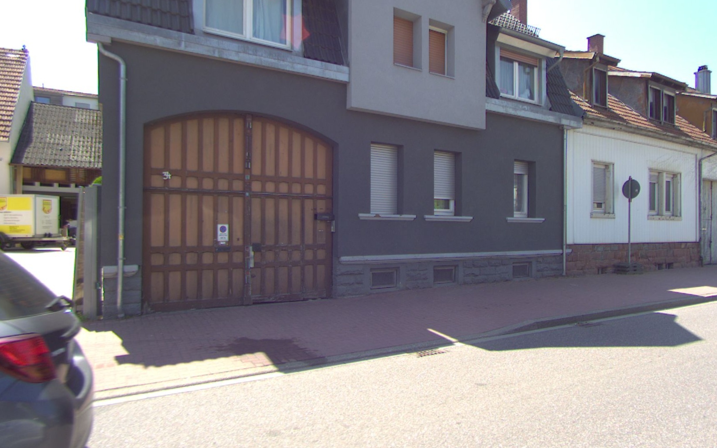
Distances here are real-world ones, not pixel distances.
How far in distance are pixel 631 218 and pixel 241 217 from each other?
13.3 metres

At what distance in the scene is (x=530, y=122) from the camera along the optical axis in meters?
12.0

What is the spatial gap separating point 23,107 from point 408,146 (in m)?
22.4

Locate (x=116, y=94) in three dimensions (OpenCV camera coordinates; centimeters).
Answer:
(-380, -195, 671)

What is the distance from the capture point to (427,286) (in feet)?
32.3

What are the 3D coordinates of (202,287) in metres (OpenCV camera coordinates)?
(-2.80, 1.09, 7.71)

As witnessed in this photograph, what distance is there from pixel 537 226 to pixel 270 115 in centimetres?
803

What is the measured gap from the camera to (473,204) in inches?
428

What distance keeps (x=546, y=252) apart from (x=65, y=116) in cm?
2434

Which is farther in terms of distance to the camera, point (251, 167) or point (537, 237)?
point (537, 237)

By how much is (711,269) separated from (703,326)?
981cm

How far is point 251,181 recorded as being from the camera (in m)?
8.21

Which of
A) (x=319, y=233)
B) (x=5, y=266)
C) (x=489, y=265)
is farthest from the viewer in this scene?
(x=489, y=265)

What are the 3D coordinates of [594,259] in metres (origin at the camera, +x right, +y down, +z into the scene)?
(7.40, 1.07, 13.70)

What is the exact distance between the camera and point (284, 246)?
8.56m

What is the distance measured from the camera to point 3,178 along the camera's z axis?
61.6 feet

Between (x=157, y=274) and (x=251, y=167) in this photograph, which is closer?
(x=157, y=274)

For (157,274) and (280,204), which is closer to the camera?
(157,274)

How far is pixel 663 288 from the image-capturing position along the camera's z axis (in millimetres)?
10309

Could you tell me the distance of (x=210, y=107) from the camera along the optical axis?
7.62 meters

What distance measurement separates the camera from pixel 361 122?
30.0ft

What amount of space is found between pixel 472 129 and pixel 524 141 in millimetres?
1915

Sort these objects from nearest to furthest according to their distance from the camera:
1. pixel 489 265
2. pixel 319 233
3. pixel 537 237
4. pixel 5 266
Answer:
pixel 5 266
pixel 319 233
pixel 489 265
pixel 537 237
